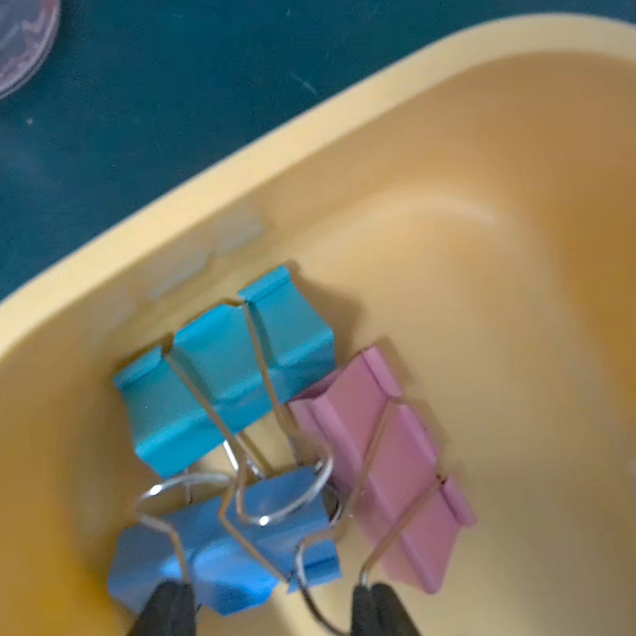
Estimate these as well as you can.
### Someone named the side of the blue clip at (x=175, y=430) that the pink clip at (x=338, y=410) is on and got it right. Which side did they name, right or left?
right

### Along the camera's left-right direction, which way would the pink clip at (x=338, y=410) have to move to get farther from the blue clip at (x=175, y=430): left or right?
right

